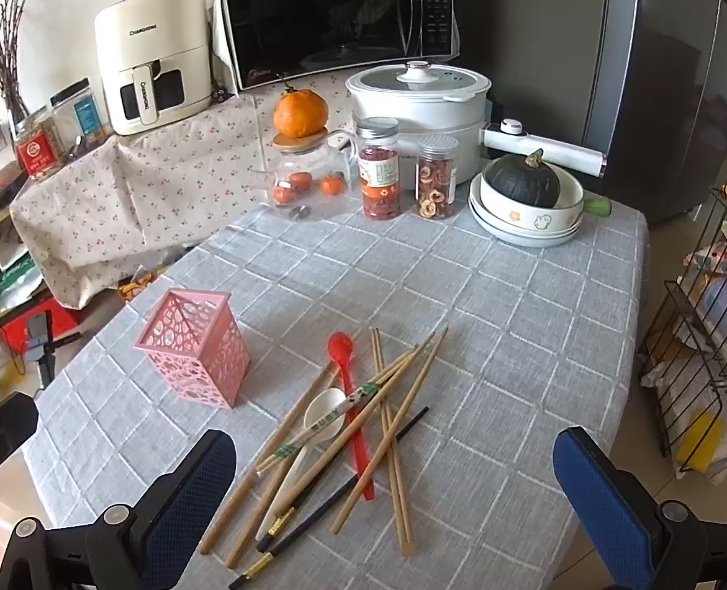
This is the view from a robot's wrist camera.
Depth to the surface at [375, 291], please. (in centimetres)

46 centimetres

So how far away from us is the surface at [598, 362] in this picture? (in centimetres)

36 centimetres

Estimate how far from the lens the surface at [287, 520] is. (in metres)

0.28 metres

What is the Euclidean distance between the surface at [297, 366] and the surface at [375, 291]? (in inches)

5 inches

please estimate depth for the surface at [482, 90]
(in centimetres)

49 centimetres

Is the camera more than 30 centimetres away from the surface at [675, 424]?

yes

